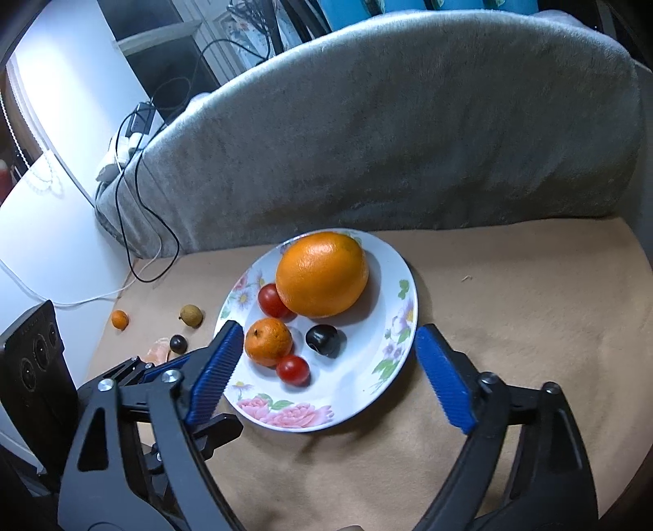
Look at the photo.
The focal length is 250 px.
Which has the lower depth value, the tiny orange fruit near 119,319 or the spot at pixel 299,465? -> The spot at pixel 299,465, I think.
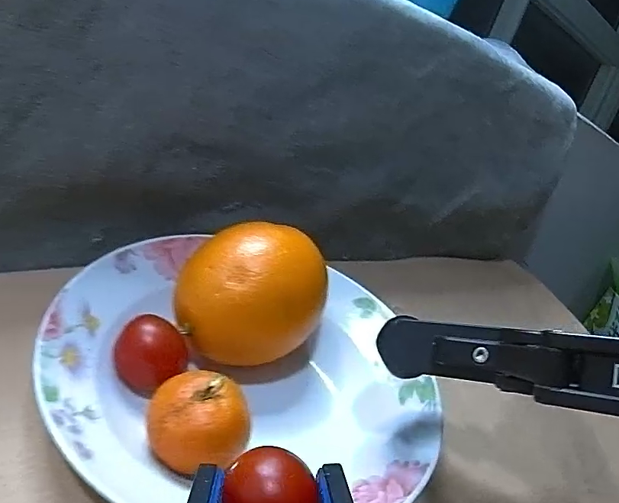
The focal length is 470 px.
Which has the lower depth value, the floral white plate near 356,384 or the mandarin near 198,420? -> The mandarin, I think.
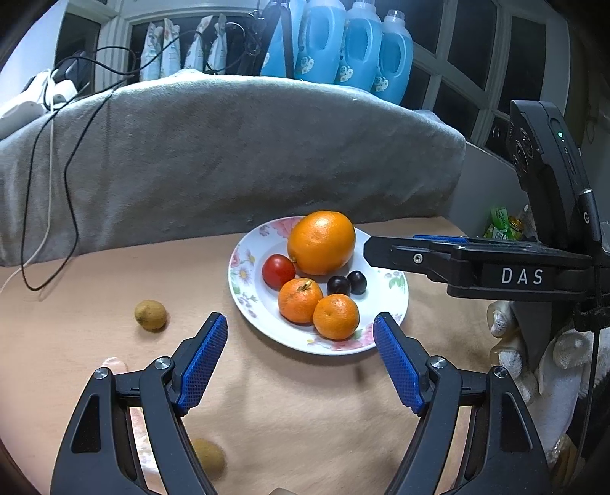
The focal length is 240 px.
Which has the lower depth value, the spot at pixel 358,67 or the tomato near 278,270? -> The tomato near 278,270, I think.
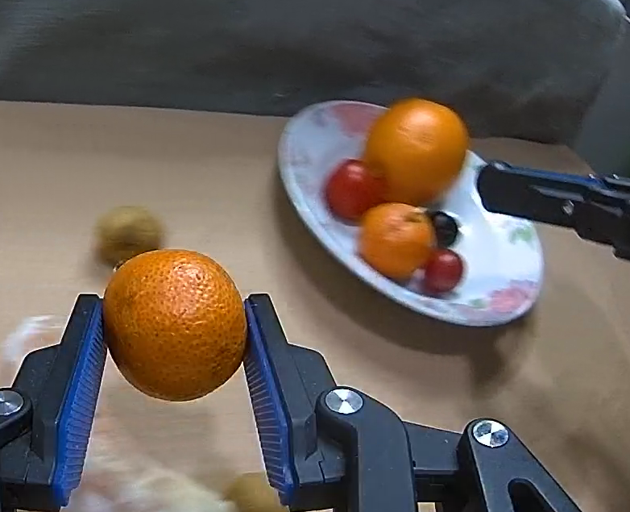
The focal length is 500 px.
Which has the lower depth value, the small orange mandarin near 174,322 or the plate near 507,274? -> The small orange mandarin, I think.
